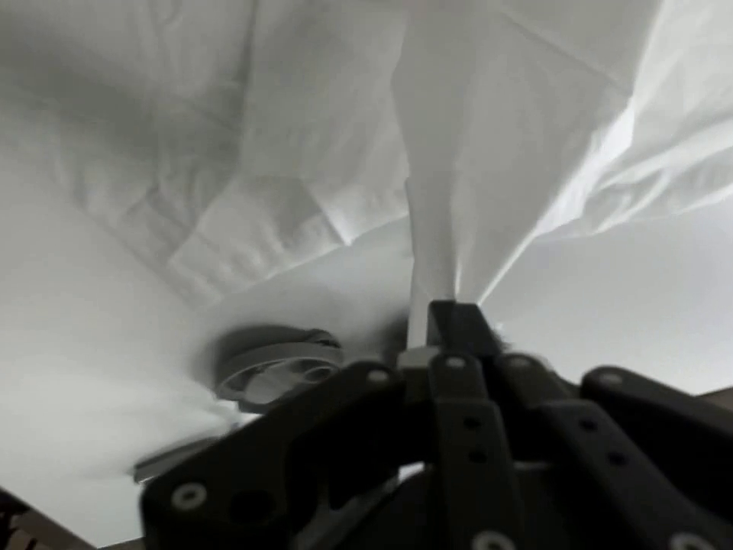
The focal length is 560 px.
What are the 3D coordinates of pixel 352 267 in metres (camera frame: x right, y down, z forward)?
(-0.009, -0.004, 0.337)

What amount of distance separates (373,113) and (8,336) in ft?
0.808

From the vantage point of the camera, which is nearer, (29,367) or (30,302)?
(30,302)

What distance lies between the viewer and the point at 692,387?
1.800 ft

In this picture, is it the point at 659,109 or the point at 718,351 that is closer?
the point at 659,109

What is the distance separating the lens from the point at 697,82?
289 millimetres

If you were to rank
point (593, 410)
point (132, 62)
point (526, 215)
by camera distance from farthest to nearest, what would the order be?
1. point (132, 62)
2. point (526, 215)
3. point (593, 410)

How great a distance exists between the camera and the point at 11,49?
21.3cm

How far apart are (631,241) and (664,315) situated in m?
0.110

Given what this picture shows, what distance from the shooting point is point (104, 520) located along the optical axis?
20.03 inches

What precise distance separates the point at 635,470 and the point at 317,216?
234 mm

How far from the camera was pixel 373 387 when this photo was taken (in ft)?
0.377

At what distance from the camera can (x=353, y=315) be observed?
1.214ft

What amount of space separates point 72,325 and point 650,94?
34.1 cm

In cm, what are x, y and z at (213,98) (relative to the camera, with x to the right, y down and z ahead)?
(-6.7, -7.7, 24.4)

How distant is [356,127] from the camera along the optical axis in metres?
0.267

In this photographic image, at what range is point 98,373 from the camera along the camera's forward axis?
0.362 metres

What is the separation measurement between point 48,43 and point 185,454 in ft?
1.075

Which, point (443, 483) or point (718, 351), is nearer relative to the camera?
point (443, 483)

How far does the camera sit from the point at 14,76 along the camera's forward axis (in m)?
0.221

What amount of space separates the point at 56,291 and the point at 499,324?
28.9 cm

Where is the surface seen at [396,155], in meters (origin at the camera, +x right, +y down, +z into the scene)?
(0.015, -0.060, 0.284)

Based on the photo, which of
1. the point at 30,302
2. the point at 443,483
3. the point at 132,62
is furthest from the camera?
the point at 30,302
